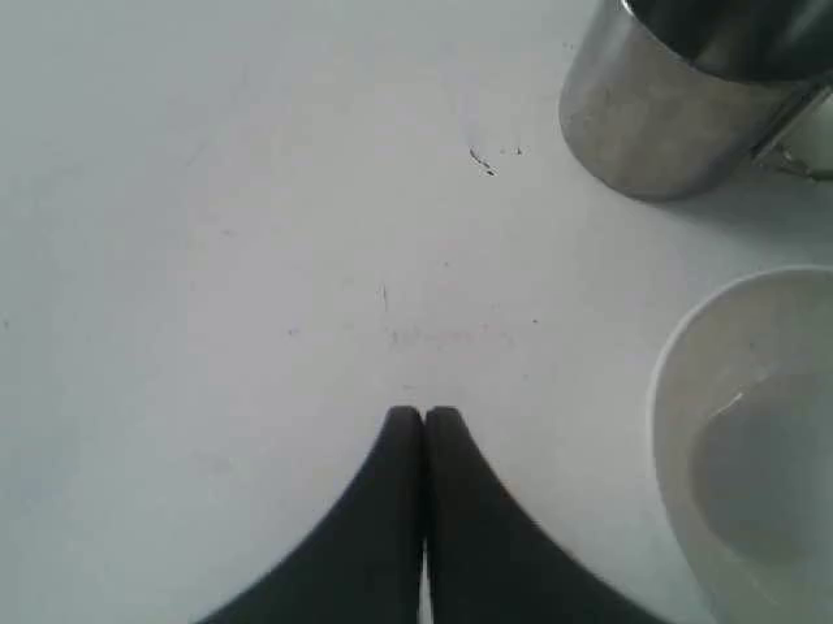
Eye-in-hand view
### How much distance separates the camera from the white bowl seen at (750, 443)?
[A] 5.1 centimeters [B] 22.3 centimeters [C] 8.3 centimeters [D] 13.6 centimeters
B

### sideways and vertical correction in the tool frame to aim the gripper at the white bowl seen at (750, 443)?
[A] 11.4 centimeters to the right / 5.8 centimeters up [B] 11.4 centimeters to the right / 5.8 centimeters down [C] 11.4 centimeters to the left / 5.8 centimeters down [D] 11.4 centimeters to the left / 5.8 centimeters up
B

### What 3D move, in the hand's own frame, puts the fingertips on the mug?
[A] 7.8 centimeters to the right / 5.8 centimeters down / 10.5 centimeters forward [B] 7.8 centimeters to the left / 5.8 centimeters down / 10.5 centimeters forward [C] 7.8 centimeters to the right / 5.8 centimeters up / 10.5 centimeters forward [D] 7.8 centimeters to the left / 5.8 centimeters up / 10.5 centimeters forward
C

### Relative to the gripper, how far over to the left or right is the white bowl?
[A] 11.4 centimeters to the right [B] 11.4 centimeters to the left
A

